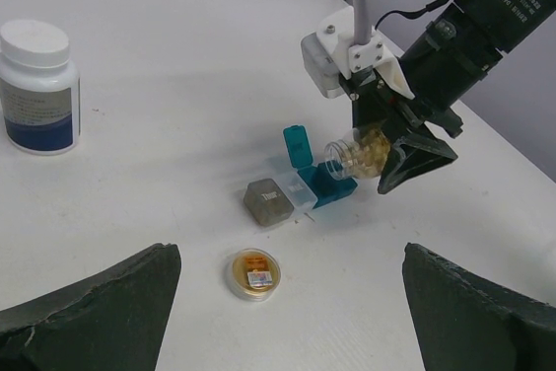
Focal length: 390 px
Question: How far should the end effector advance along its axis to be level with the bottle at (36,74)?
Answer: The bottle at (36,74): 144 mm.

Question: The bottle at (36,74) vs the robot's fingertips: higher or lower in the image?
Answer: The bottle at (36,74) is higher in the image.

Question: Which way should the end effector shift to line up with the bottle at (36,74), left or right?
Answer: Left, I think.

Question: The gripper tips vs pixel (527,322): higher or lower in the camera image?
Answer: In the camera image, the gripper tips appear higher than pixel (527,322).

